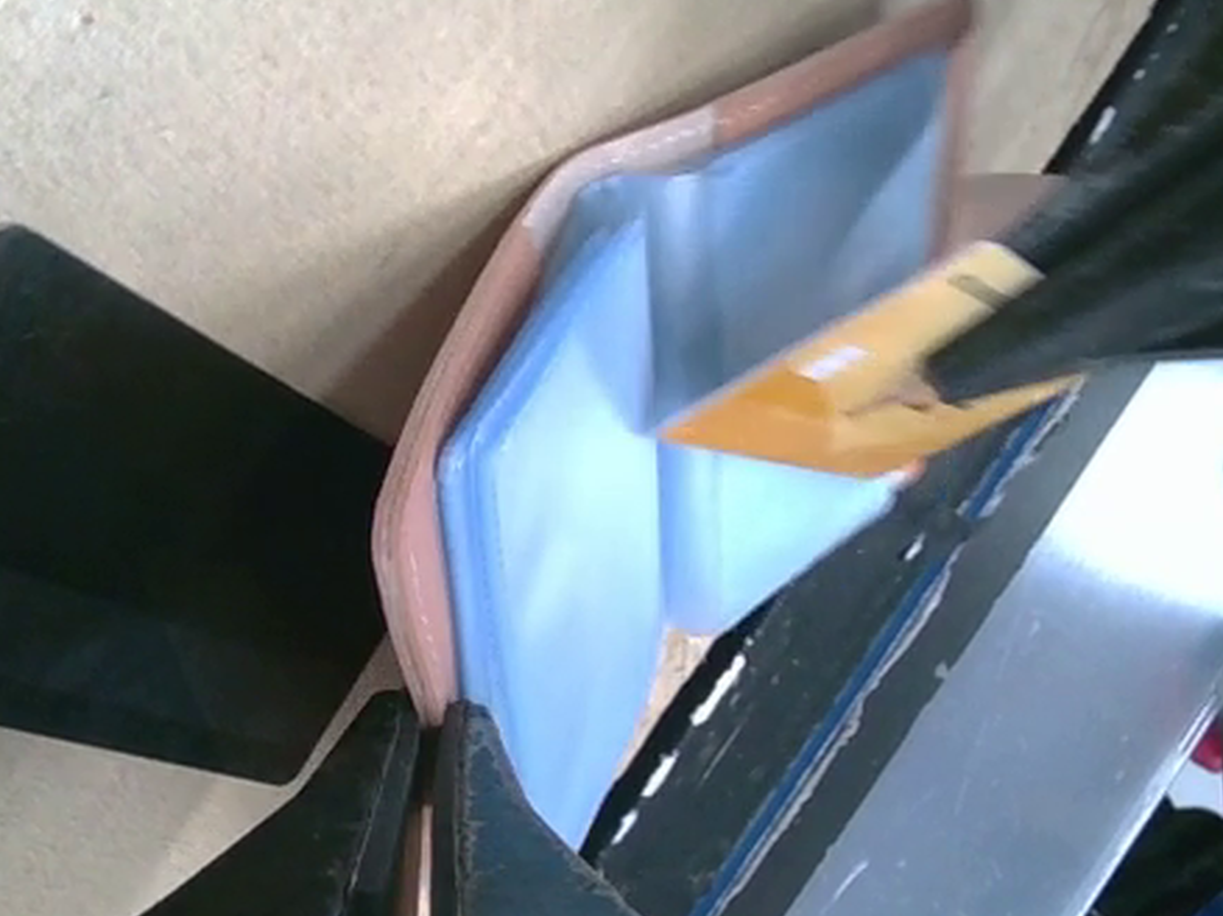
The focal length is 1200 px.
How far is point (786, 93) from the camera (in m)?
0.188
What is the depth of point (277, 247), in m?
0.143
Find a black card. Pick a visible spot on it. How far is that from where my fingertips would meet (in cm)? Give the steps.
Where the fingertips would meet: pixel (431, 724), depth: about 14.8 cm
Black card: pixel (79, 573), depth: about 14.4 cm
Forward = object depth - fingertip depth = 14.4 - 14.8 = -0.4 cm
Right of the fingertips: about -4.2 cm
Down from the fingertips: about -1.9 cm
Total distance = sqrt(forward^2 + right^2 + down^2) = sqrt((-0.4)^2 + (-4.2)^2 + (-1.9)^2) = 4.6 cm
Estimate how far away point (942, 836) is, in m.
0.428
